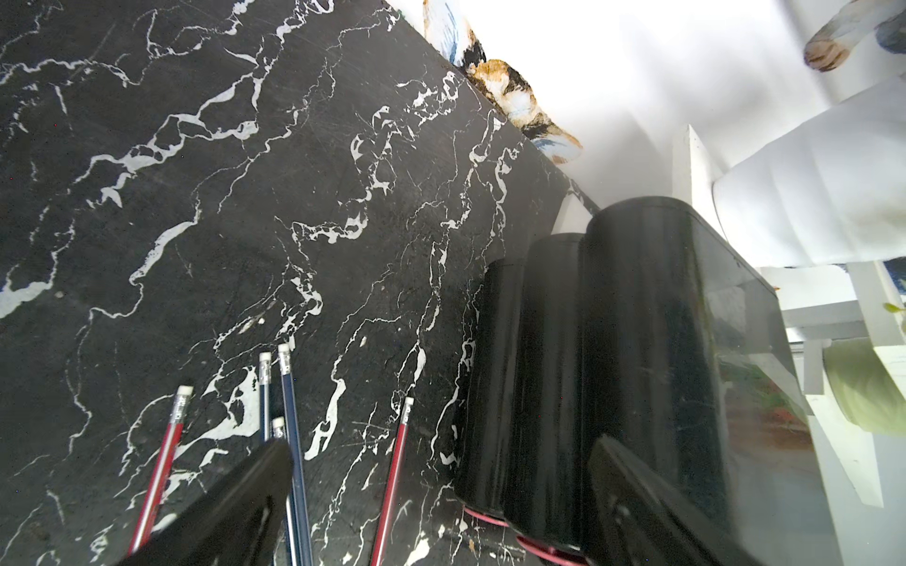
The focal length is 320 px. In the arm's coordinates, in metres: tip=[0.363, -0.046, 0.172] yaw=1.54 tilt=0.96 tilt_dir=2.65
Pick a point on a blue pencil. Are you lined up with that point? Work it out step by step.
Blue pencil: pixel (303, 531)
Spot straight below the gripper: (320, 425)
Offset right in the image ≈ -0.002 m
Offset up in the image ≈ -0.058 m
Image right, in the arm's axes = (cos(yaw), sin(yaw)) = (cos(1.54), sin(1.54)) = (0.031, 1.000)
Image up, in the arm's axes = (-sin(yaw), cos(yaw)) = (-1.000, 0.031)
Move = offset right × image right + offset up × image up = -0.002 × (0.031, 1.000) + (-0.058) × (-1.000, 0.031) = (0.058, -0.004) m
New position = tip + move = (0.363, -0.046) + (0.058, -0.004) = (0.421, -0.050) m
Distance to move = √(0.058² + (-0.004)²) = 0.058 m
Lined up (within 0.02 m)? 0.058 ≥ 0.02, so no
